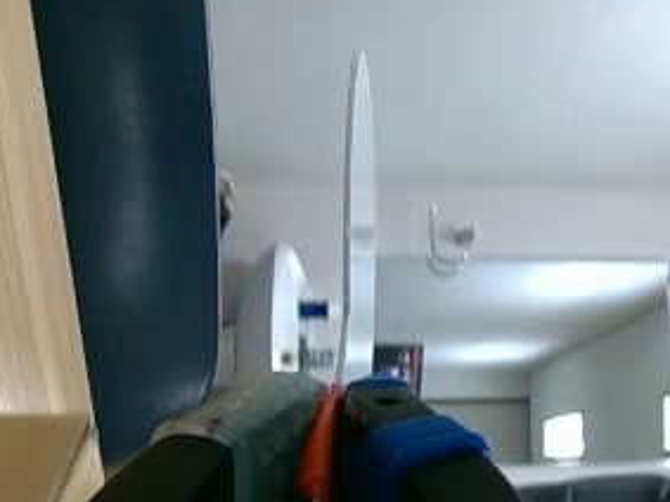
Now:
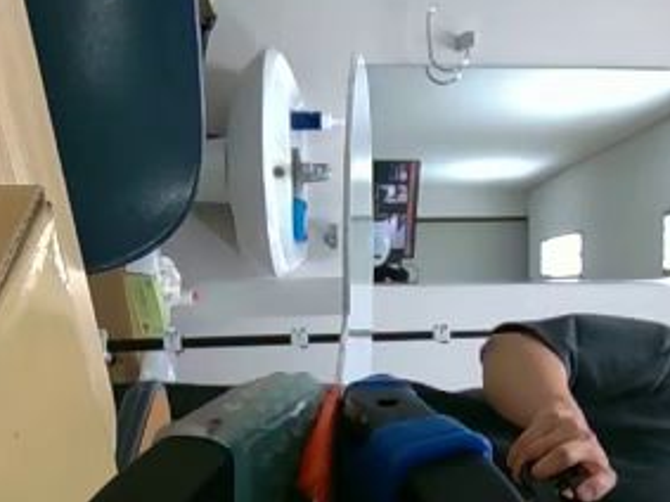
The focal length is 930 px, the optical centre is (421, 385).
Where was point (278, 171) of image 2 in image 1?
[285, 357]
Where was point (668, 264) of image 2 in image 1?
[669, 444]
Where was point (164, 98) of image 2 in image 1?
[185, 303]
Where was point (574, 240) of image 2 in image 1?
[575, 420]
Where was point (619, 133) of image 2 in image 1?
[615, 320]
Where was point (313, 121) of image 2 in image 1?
[320, 311]
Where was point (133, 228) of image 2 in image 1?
[150, 422]
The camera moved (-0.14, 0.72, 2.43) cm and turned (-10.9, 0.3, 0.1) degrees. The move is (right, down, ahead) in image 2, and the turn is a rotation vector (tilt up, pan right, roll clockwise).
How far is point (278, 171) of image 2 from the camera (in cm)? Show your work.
Same point in image 1: (285, 357)
Lens distortion: small
Without the rotation = (285, 357) rotated by (10.9, -0.3, -0.1) degrees = (276, 177)
Parallax in y = 177 - 171 = 6 px, too small to triangulate
Depth by eye ≈ 235.0 cm
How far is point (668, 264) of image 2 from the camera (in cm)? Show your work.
Same point in image 1: (669, 444)
Lens distortion: small
Without the rotation = (669, 444) rotated by (10.9, -0.3, -0.1) degrees = (665, 266)
Parallax in x = 665 - 668 = -3 px, too small to triangulate
Depth by eye ≈ 259.6 cm
